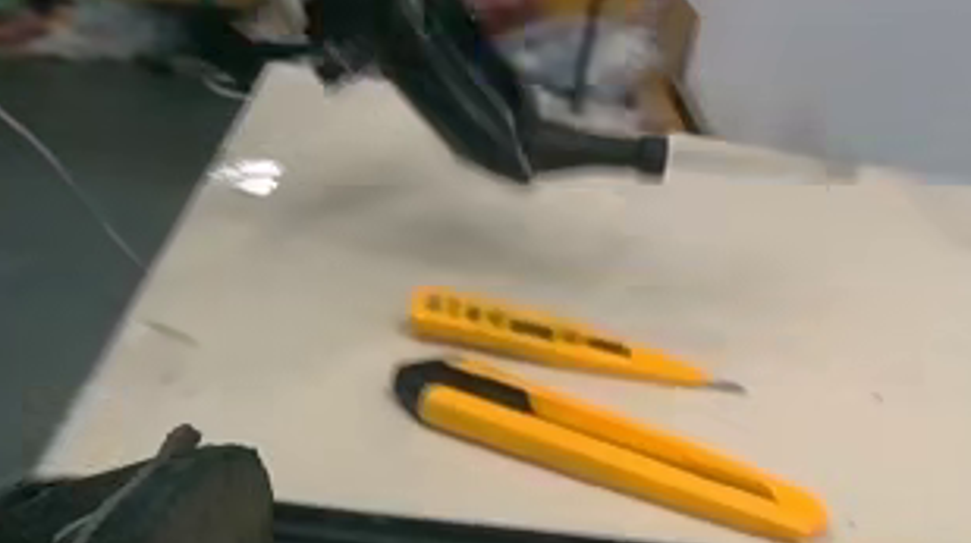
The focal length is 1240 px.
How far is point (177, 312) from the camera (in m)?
0.422
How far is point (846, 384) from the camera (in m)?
0.476
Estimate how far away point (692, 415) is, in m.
0.433
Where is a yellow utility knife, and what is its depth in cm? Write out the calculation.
Location: (469, 400)
Edges: (396, 374), (824, 522)
Apparent size = √((824 - 396)² + (522 - 374)²) = 453 px
Physical size ≈ 14.3 cm
Depth = focal length · physical size / apparent size = 1240 · 14.3 / 453 = 39.1 cm
